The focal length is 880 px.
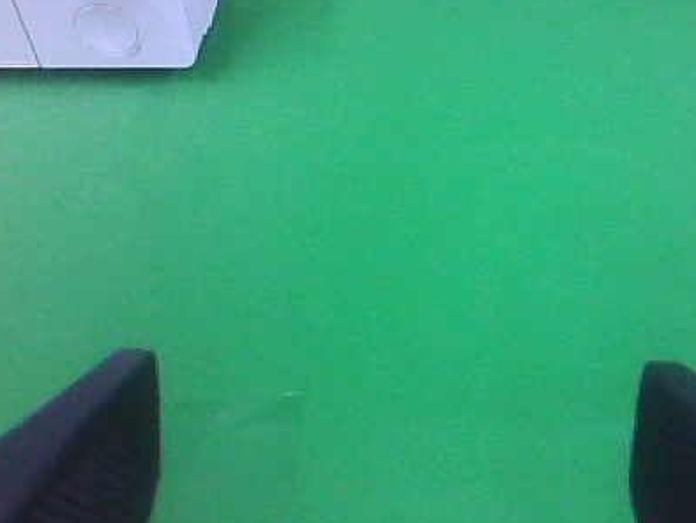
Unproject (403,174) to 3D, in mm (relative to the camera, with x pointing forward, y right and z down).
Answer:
(482, 31, -48)

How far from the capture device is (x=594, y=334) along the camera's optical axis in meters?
0.417

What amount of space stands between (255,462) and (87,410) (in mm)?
299

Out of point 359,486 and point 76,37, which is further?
point 76,37

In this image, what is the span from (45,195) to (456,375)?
0.792 ft

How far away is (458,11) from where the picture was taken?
56.2 centimetres

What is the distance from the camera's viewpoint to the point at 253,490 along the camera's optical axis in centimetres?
38.3

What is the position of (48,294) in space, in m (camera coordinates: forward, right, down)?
(0.447, -0.145, 0.015)

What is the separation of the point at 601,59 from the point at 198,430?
0.324 metres

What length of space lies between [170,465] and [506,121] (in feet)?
0.856

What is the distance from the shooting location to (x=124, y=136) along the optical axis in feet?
1.666

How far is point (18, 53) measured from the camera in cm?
51.1

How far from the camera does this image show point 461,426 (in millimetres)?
393

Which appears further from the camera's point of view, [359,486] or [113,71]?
[113,71]

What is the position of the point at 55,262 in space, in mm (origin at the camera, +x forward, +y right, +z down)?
(458, -146, 0)

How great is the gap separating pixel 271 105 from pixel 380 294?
14.9 cm

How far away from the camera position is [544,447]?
1.265 feet

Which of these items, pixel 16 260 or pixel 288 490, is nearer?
pixel 288 490

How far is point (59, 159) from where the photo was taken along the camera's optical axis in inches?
19.70

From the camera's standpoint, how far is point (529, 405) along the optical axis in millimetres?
398

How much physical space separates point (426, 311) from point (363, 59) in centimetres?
18.8
